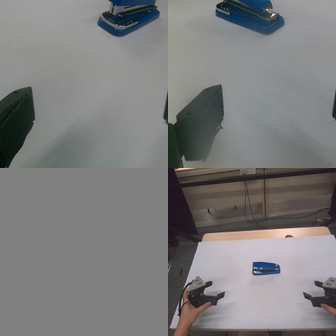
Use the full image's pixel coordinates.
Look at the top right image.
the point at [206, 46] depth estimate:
23.2 cm
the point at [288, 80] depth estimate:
17.2 cm
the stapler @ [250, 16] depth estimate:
24.8 cm
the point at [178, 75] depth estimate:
19.6 cm
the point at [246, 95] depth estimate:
16.5 cm
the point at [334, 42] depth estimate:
20.7 cm
